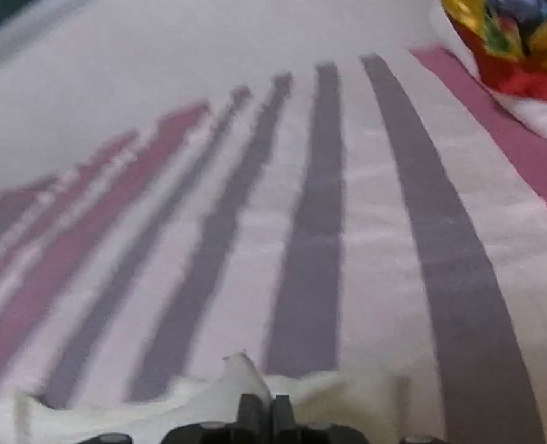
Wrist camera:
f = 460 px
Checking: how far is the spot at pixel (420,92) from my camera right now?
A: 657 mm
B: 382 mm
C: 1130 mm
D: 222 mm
A
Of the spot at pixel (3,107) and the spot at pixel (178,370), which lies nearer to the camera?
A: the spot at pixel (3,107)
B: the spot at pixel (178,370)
B
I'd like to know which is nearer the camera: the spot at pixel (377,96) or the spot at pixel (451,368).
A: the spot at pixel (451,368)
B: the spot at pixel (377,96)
A
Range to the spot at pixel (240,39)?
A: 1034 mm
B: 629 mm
A
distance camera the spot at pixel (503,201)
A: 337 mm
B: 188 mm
A
